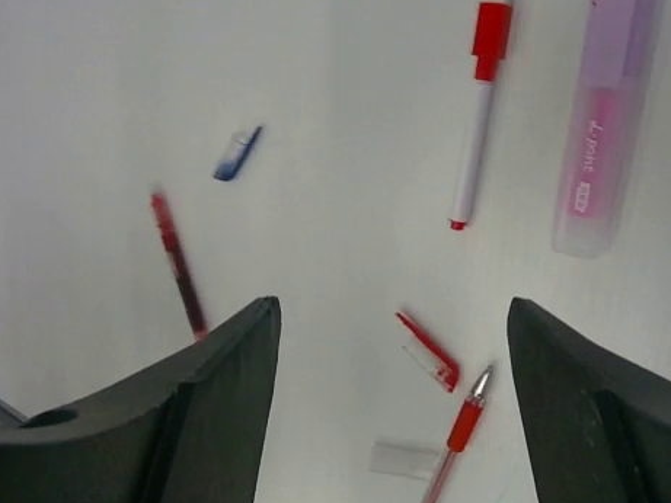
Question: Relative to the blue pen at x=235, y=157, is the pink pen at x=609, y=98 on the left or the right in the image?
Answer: right

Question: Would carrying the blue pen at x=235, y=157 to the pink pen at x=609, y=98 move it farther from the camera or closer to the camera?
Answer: closer

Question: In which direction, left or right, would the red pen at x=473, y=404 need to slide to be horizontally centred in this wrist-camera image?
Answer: left

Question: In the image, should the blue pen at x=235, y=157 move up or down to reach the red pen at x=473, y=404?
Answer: down

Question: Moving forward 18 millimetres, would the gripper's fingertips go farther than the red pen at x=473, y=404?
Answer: No

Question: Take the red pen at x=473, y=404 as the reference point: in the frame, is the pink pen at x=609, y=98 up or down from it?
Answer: up

